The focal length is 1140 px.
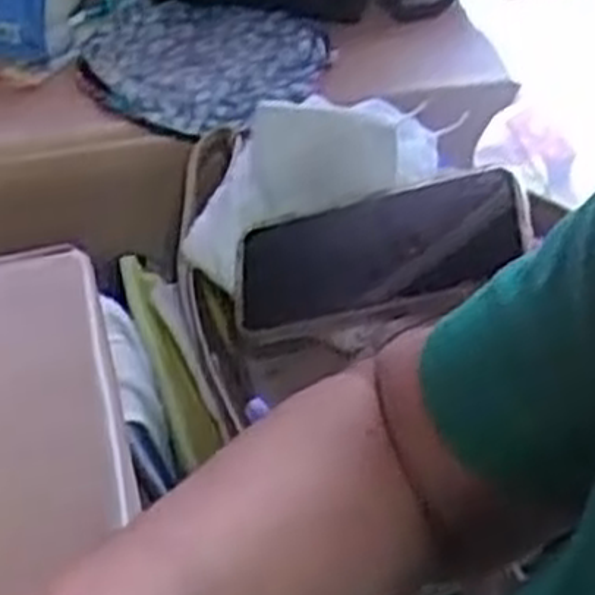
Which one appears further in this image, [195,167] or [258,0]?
[258,0]

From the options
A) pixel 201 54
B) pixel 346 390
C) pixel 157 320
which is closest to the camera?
pixel 346 390

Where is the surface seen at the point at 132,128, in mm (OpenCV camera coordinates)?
(-119, -122, 815)

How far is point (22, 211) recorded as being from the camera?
2.708ft

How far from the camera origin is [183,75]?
0.838m

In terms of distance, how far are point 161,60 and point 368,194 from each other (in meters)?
0.252

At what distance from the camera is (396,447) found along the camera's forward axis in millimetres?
403

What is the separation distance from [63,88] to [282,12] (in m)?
0.182

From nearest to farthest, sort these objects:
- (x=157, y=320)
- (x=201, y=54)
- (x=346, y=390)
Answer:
1. (x=346, y=390)
2. (x=157, y=320)
3. (x=201, y=54)

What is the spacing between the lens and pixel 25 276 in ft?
2.211

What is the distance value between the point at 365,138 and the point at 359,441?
325mm

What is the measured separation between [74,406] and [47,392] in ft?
0.068

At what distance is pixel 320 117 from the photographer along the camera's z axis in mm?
681

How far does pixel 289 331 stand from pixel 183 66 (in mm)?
280

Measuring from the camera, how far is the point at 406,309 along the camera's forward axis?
0.639 meters

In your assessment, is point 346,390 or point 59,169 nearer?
point 346,390

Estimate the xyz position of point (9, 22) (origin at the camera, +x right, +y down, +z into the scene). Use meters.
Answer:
(-0.225, -0.215, 0.874)

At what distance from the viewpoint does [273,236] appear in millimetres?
685

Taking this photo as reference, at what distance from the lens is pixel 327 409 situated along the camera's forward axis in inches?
16.08

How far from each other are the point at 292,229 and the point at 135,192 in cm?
20.5

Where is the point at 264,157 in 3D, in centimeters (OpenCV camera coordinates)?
(-2.0, -8.5, 68.9)

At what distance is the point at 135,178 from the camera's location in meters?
0.834
